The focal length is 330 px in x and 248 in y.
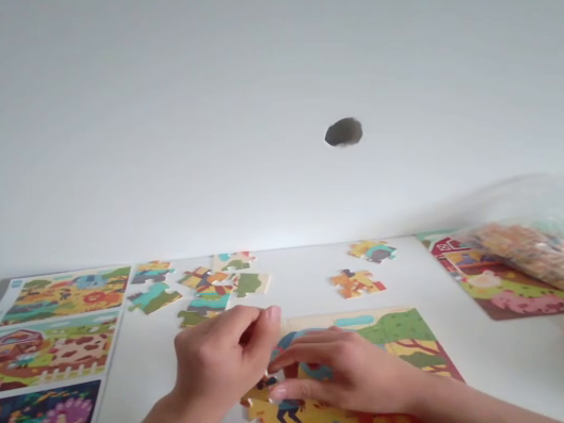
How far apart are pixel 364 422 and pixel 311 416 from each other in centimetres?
4.6

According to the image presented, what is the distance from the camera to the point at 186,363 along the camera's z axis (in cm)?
21.6

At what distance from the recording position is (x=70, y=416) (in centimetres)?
26.7

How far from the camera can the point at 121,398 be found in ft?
0.919

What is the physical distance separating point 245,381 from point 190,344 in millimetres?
59

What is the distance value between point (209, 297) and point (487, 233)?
1.305 feet

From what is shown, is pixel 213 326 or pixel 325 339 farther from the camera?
pixel 325 339

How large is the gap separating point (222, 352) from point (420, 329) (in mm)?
236

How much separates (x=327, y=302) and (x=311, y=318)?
3.8 centimetres

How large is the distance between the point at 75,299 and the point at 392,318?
0.419 metres

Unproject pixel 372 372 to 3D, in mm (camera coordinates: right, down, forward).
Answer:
(69, 158, 219)

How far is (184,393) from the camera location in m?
0.214

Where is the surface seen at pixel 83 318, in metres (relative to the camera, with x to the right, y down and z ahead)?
(-0.251, 0.176, 0.397)

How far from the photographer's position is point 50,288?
1.523ft

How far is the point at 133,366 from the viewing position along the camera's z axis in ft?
1.032

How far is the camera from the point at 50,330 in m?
0.380

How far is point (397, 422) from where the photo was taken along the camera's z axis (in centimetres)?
23.3

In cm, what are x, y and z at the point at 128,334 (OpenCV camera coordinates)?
(-18.2, 18.9, 36.4)

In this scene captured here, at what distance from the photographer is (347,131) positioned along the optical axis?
436mm
